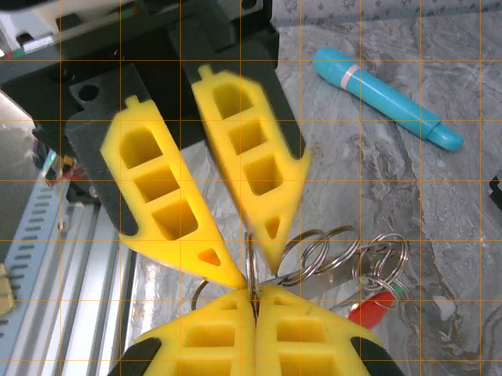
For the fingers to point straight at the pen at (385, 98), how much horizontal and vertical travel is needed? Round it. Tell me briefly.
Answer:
Roughly 7 in to the right and 0 in up.
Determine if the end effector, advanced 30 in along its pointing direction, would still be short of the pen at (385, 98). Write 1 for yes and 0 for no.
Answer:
0
